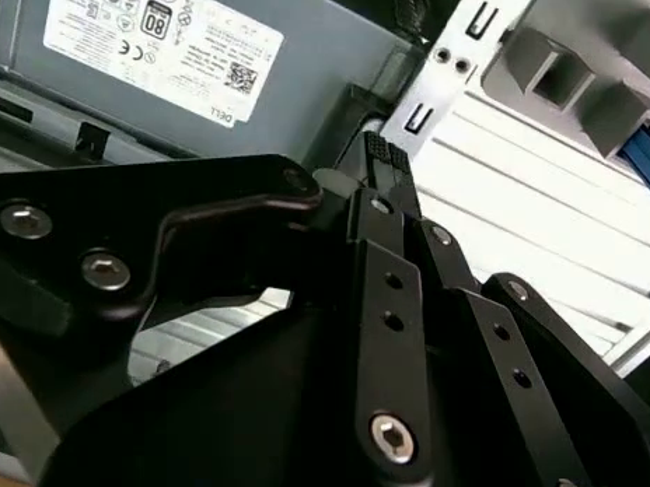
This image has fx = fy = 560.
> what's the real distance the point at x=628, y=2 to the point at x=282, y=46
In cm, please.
23.7 cm
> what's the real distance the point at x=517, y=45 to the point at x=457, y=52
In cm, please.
18.1 cm
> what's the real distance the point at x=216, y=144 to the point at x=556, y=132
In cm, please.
25.1 cm
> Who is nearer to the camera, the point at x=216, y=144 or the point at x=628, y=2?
the point at x=216, y=144
